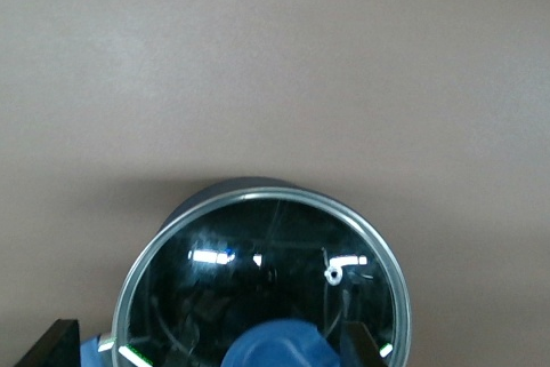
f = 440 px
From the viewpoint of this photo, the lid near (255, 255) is 29 centimeters away.
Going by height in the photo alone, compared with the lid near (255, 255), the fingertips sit lower.
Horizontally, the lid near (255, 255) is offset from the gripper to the right.
